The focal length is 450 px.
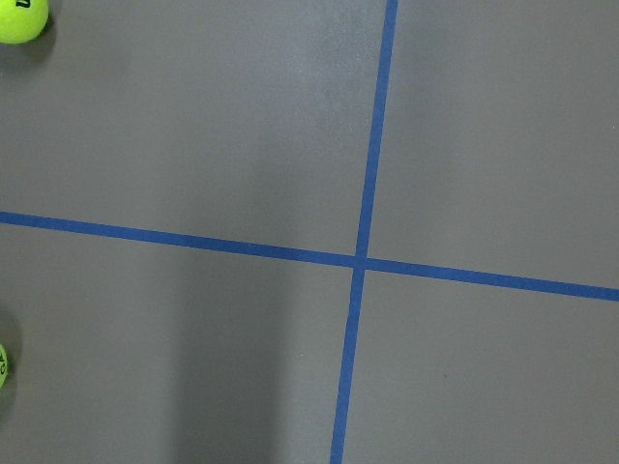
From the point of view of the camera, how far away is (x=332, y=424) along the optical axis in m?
0.371

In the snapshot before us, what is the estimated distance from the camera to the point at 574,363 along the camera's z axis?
0.370m

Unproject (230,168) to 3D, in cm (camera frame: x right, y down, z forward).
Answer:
(-6.9, -5.4, 39.0)

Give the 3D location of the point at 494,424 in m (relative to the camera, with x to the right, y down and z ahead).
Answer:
(0.153, 0.161, 0.367)

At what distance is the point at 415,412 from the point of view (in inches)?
14.54

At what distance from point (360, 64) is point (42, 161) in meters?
0.294

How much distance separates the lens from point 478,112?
1.273 feet

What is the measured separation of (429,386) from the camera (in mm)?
371

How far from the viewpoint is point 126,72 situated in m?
0.398

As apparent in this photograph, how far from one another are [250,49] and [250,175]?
0.114m

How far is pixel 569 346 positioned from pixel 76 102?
1.555ft

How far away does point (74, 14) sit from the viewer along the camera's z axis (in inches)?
15.86

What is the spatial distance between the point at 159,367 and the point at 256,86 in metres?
0.258

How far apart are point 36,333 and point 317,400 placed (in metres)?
0.247

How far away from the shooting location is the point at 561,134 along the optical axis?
1.263 feet

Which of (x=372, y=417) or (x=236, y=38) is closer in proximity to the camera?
(x=372, y=417)

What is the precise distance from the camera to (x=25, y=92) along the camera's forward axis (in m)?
0.398

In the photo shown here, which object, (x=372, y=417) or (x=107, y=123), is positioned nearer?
(x=372, y=417)

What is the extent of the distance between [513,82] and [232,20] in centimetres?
25.4

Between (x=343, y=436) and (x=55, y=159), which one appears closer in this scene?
(x=343, y=436)

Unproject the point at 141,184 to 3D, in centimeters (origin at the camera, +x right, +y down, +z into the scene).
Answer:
(-14.7, -4.0, 39.0)
